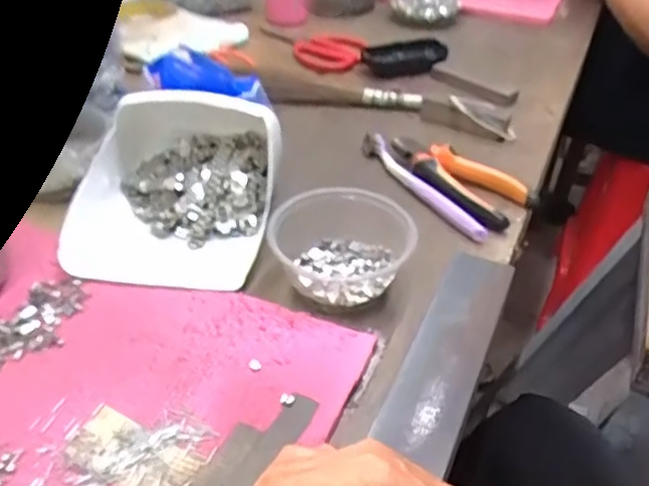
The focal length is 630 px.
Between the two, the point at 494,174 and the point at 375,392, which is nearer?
the point at 375,392

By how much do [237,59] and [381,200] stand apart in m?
0.38

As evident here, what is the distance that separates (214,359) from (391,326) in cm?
12.9

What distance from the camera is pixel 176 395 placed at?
1.297ft

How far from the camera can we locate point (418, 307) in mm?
472

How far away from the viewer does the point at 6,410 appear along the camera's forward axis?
1.259 feet

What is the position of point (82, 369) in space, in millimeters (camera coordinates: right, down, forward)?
(-157, 82, 408)

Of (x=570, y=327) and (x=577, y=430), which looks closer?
(x=577, y=430)

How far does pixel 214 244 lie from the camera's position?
517 millimetres

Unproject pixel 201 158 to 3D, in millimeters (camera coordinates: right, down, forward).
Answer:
(-107, -74, 548)

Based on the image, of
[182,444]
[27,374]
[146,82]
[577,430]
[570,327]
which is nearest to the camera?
[182,444]

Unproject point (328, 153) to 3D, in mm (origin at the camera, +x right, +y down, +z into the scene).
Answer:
(4, -96, 669)

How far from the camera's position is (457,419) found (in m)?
0.39

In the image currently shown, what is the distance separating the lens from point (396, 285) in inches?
19.40

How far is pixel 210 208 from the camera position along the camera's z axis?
524mm

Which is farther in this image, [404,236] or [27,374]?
[404,236]

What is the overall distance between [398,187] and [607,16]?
702mm

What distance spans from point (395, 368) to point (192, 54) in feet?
1.39

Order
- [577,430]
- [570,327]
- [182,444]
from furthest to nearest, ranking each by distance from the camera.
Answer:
[570,327]
[577,430]
[182,444]

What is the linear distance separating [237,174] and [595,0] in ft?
2.65

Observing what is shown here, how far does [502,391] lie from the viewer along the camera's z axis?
3.303 feet

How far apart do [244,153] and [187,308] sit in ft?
0.53

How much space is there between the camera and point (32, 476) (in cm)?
35.1
